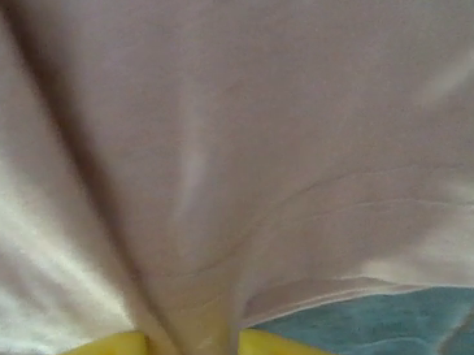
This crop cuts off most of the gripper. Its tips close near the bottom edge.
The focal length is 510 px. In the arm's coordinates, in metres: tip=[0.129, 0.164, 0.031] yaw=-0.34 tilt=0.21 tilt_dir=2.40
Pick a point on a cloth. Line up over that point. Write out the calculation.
Cloth: at (187, 100)
Spot straight below the gripper: (205, 307)
Error right in the image ≈ -0.004 m
Error up in the image ≈ 0.044 m
Image right, in the arm's axes = (cos(yaw), sin(yaw)) = (cos(-0.34), sin(-0.34)) = (0.943, -0.333)
Image up, in the arm's axes = (-sin(yaw), cos(yaw)) = (0.333, 0.943)
Move = error right × image right + error up × image up = -0.004 × (0.943, -0.333) + 0.044 × (0.333, 0.943) = (0.011, 0.043) m
New position = tip + move = (0.129, 0.164) + (0.011, 0.043) = (0.140, 0.207) m
Length of the move = √(0.011² + 0.043²) = 0.044 m
Lined up before moving (within 0.02 m)? 0.044 ≥ 0.02, so no
